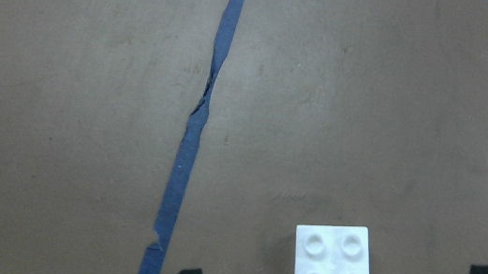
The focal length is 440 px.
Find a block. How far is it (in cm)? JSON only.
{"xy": [332, 252], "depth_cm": 18.7}
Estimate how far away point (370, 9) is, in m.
0.26
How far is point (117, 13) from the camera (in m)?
0.26
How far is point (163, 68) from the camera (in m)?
0.24
